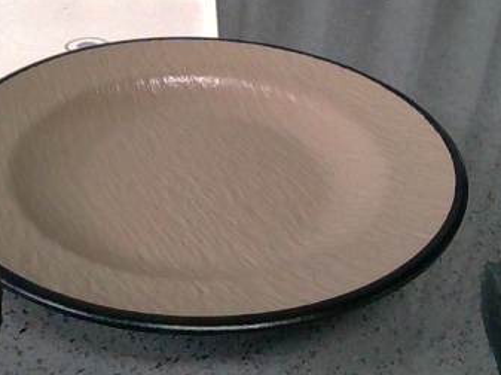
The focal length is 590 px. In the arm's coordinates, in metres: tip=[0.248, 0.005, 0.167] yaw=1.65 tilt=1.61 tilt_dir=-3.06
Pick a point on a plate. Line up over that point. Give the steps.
Plate: pixel (195, 174)
Spot straight below the gripper: below the picture
Error right in the picture ≈ -0.003 m
Error up in the picture ≈ 0.174 m
Picture right, in the arm's axes = (cos(yaw), sin(yaw)) = (cos(1.65), sin(1.65)) = (-0.079, 0.997)
Picture up, in the arm's axes = (-sin(yaw), cos(yaw)) = (-0.997, -0.079)
Move = error right · picture right + error up · picture up = -0.003 · (-0.079, 0.997) + 0.174 · (-0.997, -0.079) = (-0.173, -0.017) m
Target = tip + move = (0.248, 0.005) + (-0.173, -0.017) = (0.075, -0.012) m
Length of the move = √((-0.173)² + (-0.017)²) = 0.174 m
Lined up before the move (within 0.02 m)? 0.174 ≥ 0.02, so no
